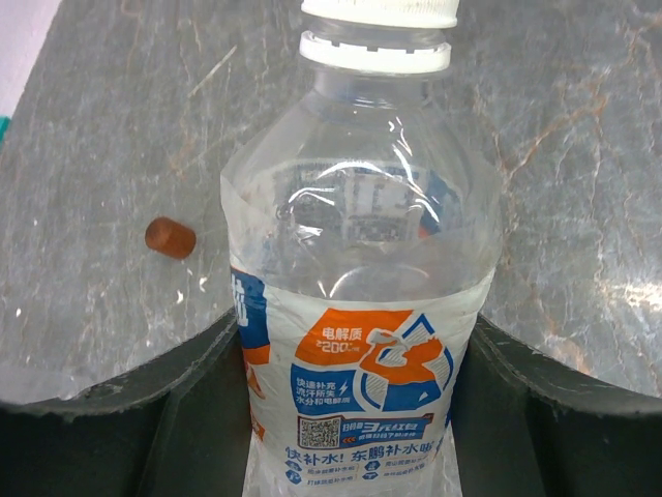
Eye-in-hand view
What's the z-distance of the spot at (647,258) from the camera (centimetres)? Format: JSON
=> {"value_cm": 24.7}
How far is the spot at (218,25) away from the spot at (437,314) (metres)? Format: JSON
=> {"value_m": 0.477}
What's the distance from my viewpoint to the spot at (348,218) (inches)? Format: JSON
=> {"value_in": 3.3}
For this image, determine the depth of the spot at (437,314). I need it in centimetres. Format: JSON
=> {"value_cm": 9.0}
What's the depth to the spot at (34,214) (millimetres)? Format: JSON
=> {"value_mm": 502}
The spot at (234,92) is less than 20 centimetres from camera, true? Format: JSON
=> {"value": false}
